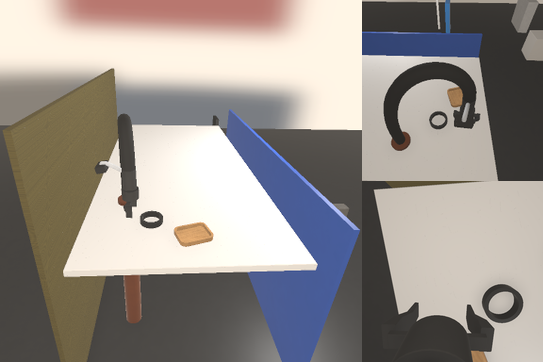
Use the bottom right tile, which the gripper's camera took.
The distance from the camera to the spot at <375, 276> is 1.14 metres.
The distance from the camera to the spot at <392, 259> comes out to 0.29 metres.
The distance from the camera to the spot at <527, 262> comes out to 0.29 metres.
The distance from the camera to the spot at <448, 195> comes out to 0.26 metres.
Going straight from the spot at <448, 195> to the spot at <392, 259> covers 0.20 metres.
